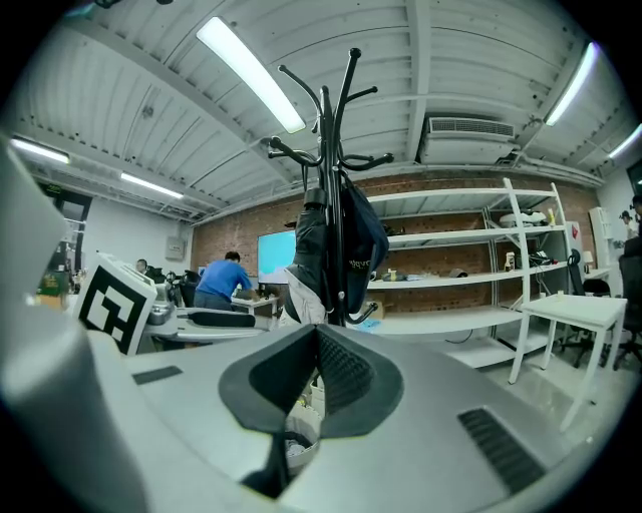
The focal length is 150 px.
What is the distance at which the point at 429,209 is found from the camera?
5.268 ft

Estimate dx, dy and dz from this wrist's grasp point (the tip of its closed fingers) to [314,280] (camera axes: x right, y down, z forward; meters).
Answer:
(-0.001, -0.008, 0.126)

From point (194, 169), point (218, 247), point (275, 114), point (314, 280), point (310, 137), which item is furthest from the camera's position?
point (218, 247)

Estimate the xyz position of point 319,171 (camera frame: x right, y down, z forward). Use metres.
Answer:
(0.000, -0.174, 0.311)

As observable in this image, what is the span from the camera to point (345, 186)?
298 millimetres

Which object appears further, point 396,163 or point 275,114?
point 396,163

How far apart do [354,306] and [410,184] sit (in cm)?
230.7

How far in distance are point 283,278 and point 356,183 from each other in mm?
1763

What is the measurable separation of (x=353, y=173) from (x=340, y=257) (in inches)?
87.26

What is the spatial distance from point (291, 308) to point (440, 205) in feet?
6.572

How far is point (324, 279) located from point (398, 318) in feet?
5.467

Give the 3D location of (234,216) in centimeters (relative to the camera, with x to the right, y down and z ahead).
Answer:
(-196.0, -78.4, 318.4)

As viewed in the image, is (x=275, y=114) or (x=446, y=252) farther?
(x=446, y=252)

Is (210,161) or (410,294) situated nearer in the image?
(410,294)

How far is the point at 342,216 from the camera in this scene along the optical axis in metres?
0.275

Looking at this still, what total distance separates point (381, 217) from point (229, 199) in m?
3.420

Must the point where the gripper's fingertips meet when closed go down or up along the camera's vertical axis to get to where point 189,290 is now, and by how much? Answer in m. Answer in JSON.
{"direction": "down", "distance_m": 0.387}

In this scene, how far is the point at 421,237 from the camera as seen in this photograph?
1.216m

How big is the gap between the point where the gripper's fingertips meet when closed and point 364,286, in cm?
17.0

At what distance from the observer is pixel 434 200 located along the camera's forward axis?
134.3cm

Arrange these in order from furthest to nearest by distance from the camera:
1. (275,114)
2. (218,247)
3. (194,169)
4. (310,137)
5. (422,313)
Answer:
(218,247), (194,169), (310,137), (422,313), (275,114)

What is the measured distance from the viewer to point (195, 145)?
1528 mm

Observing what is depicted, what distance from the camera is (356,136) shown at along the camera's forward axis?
1733 mm

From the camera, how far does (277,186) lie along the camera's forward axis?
2.727m

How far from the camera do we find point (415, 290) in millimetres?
1701

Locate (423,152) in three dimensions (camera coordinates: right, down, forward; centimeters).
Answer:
(139.9, -131.6, 157.9)

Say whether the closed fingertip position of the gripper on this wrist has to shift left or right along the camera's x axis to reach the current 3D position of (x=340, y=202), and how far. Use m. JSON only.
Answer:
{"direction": "right", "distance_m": 0.047}
